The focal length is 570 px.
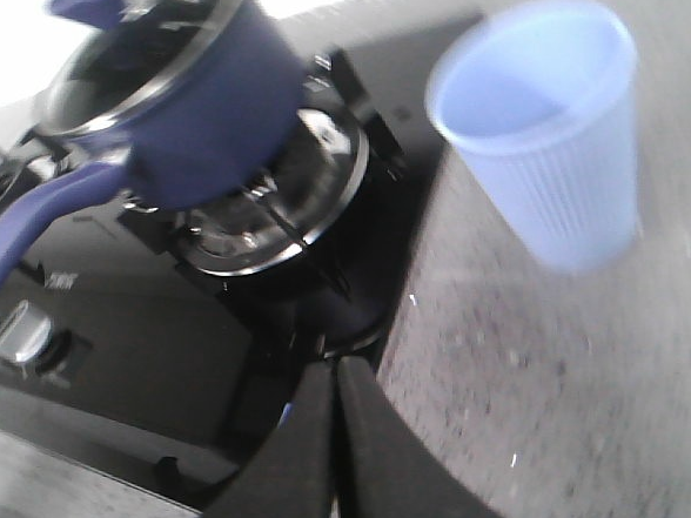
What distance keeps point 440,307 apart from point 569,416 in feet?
0.301

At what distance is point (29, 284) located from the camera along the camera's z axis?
22.28 inches

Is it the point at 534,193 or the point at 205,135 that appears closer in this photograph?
the point at 534,193

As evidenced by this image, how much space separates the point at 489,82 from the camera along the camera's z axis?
0.279m

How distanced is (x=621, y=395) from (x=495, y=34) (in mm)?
173

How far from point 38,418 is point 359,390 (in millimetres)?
417

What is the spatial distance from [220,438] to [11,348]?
22.7cm

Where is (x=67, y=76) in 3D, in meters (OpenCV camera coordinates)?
(-0.184, -0.121, 0.380)

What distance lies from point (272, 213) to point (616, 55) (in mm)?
218

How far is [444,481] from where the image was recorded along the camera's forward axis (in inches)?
2.89

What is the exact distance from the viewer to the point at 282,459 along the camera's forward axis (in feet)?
0.257

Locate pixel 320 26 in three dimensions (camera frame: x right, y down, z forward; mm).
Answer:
(-26, -242, 597)

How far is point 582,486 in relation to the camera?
0.242 metres

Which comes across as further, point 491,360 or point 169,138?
point 169,138

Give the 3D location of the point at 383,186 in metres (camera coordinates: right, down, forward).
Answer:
(0.027, -0.052, 0.407)

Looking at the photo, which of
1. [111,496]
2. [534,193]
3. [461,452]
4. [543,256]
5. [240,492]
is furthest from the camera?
[111,496]

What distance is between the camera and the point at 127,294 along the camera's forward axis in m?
0.478

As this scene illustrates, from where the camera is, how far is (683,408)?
24.2cm

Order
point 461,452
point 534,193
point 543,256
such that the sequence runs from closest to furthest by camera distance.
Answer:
point 534,193 < point 461,452 < point 543,256

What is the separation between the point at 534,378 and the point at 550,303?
0.042m

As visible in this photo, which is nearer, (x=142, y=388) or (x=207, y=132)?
(x=207, y=132)

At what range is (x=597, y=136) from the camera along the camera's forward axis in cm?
22.5

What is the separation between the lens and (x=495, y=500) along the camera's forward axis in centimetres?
25.5
